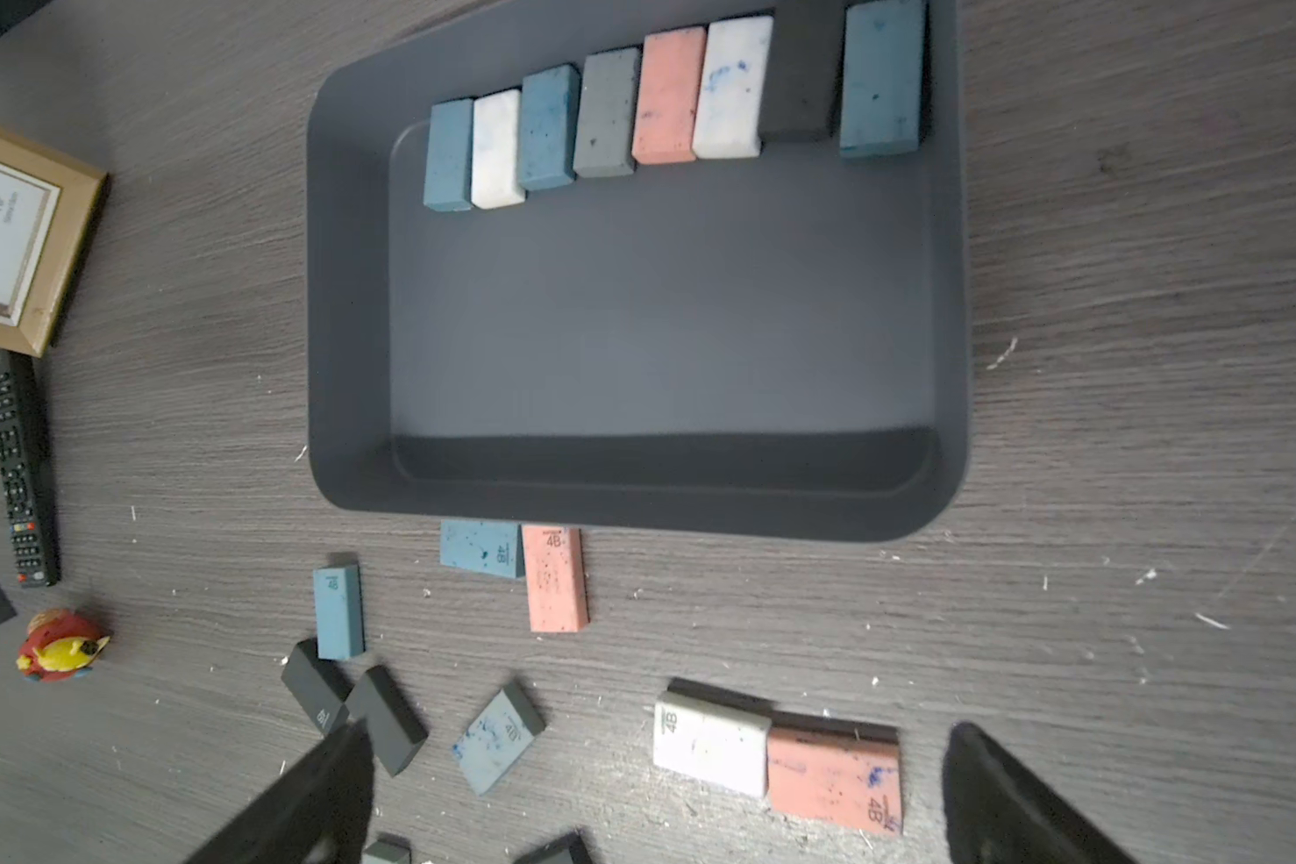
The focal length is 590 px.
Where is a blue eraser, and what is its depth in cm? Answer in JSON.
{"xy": [881, 24], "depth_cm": 19.6}
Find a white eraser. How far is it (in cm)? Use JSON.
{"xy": [735, 57], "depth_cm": 21.7}
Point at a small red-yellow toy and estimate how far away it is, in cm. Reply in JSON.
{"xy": [62, 646], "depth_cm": 41.2}
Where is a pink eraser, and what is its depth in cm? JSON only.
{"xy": [671, 68], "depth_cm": 22.8}
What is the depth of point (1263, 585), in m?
0.163
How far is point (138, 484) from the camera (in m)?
0.426
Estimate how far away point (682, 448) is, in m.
0.238
